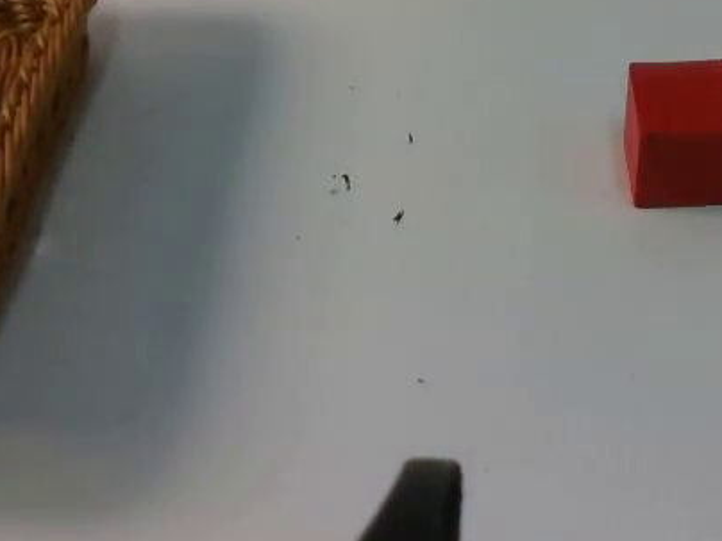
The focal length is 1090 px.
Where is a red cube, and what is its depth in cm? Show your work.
Position in the image: (685, 133)
Edges: (682, 61), (689, 205)
Span in pixels = √((689 - 682)² + (205 - 61)²) = 144 px
Actual span ≈ 6.8 cm
Distance from the camera = focal length · actual span / span in pixels = 1090 · 6.8 / 144 = 51.5 cm
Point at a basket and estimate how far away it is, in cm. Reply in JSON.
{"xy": [6, 145], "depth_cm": 46.9}
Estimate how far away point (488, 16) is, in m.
0.625
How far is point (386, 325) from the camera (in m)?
0.483
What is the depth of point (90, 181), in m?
0.546
